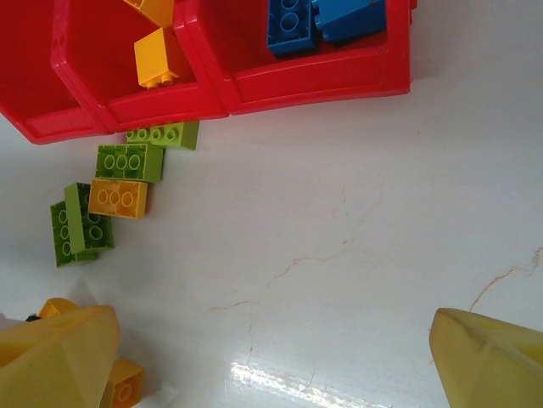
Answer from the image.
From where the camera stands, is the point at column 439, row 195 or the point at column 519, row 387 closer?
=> The point at column 519, row 387
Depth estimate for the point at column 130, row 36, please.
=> Around 29.2cm
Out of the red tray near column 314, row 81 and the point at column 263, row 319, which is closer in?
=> The red tray near column 314, row 81
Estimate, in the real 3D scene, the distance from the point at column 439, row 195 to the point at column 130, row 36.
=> Around 28.2cm
